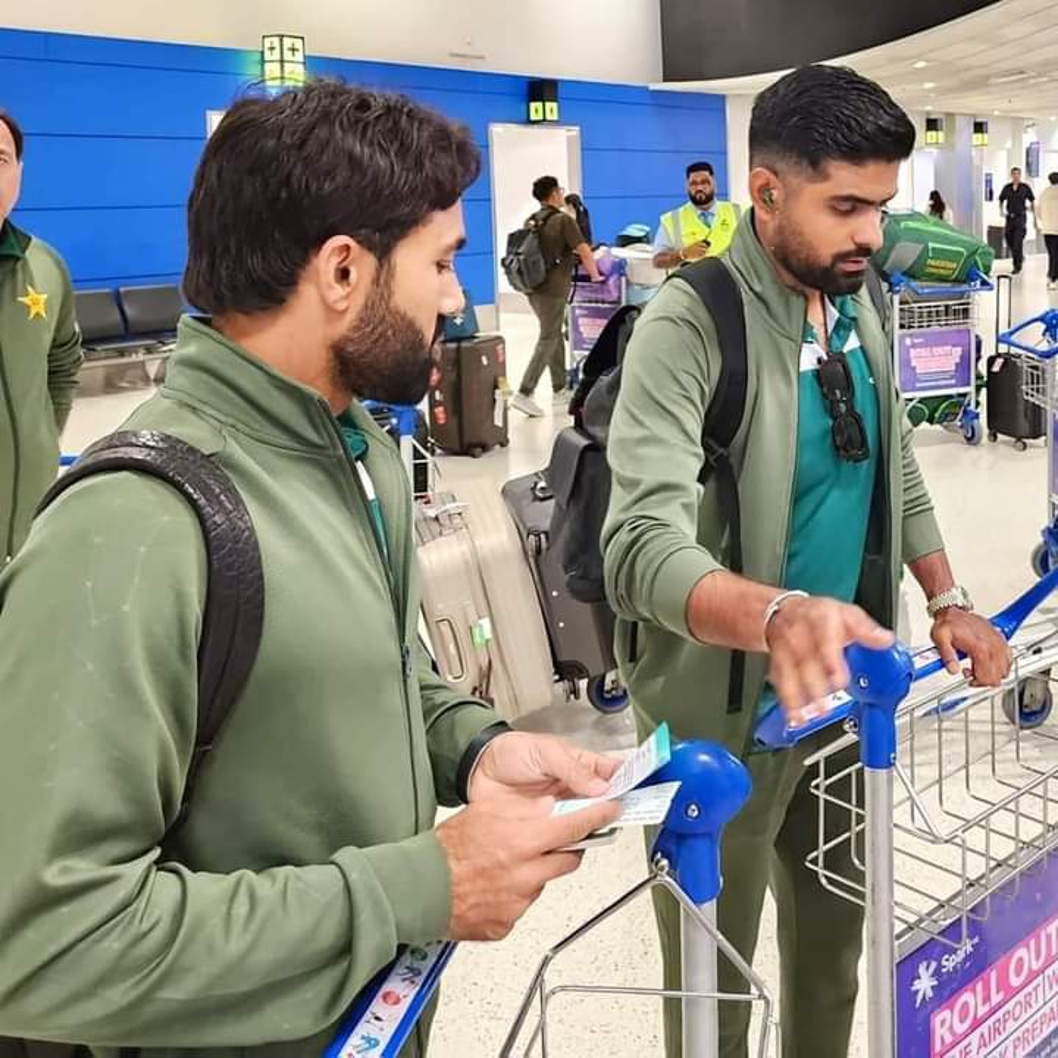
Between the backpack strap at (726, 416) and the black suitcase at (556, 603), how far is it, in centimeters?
Just about 171.8 cm.
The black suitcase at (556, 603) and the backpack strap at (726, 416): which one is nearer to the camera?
The backpack strap is nearer the lens.
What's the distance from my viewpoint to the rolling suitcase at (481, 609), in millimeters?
Roughly 3913 mm.
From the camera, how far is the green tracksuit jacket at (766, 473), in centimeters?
It's 226.4 cm away.
